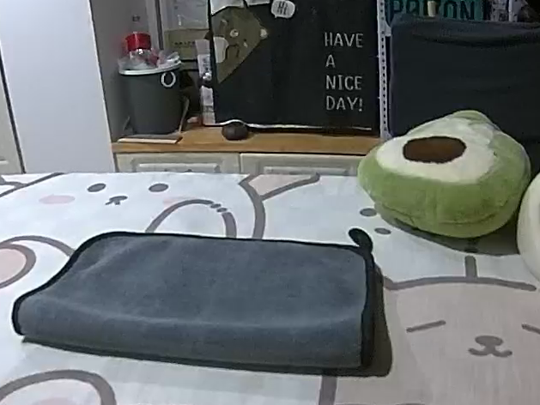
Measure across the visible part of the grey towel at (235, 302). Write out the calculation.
Actual size ≈ 30.3 cm
Edges: (29, 293), (376, 309)
Size in the image = √((376 - 29)² + (309 - 293)²) = 347 px
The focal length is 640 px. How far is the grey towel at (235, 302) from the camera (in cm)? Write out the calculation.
Depth = focal length × actual size / size in the image = 640 × 30.3 / 347 = 55.9 cm
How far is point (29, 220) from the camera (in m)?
0.760
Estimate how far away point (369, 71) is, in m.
2.132
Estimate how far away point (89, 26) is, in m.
2.214
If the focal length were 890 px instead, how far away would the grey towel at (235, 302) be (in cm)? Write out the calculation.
Depth = focal length × actual size / size in the image = 890 × 30.3 / 347 = 77.7 cm
